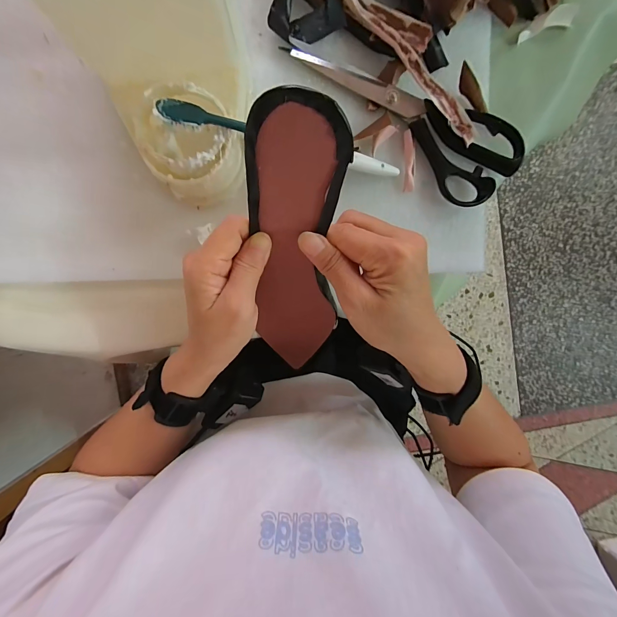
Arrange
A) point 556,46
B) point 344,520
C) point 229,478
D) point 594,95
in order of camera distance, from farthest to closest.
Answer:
point 594,95
point 556,46
point 229,478
point 344,520

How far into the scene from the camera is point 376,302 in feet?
0.615

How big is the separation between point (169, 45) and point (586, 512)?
164.5 cm

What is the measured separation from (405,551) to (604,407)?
1304mm

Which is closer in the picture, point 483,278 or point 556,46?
point 556,46

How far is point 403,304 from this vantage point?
189 mm

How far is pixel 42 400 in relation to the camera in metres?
0.693

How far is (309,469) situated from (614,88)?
1462 mm

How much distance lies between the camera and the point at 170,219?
0.274 m

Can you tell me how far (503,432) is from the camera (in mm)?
285

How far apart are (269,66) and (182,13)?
9.5cm

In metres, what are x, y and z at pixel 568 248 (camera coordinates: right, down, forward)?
(0.842, -0.194, 1.012)

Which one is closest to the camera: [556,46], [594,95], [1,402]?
[556,46]

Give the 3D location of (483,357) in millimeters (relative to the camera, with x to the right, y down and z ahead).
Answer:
(579, 163, 1037)

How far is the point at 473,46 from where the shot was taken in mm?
269

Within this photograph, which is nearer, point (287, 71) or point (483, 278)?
point (287, 71)

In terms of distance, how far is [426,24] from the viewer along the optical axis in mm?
246

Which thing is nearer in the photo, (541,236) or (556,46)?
(556,46)

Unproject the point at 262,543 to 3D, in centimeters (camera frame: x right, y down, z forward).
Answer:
(-2.7, 13.6, 18.1)

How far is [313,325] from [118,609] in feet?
0.696

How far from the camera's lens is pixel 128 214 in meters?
0.270

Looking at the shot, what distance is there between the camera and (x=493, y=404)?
0.287m

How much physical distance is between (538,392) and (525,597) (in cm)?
108.4
